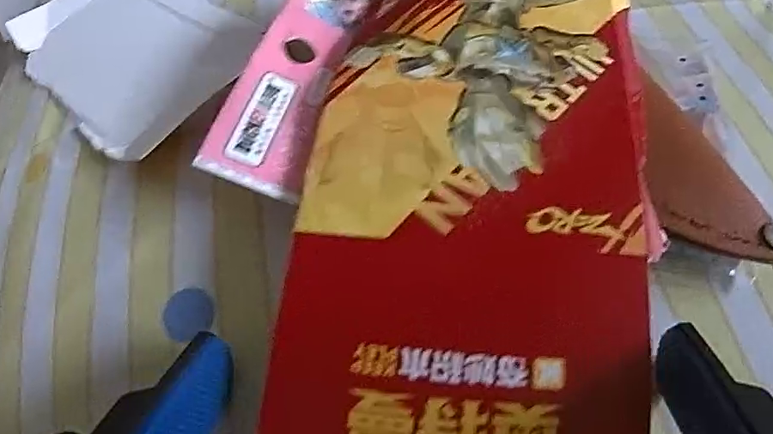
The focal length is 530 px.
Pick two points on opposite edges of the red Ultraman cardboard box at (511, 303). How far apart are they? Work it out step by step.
Real size ≈ 7.6 cm
Edges: (285, 281), (648, 317)
Size in pixels = sqrt((648 - 285)^2 + (317 - 281)^2) = 365 px
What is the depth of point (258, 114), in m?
0.129
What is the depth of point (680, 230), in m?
0.116
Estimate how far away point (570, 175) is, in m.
0.119
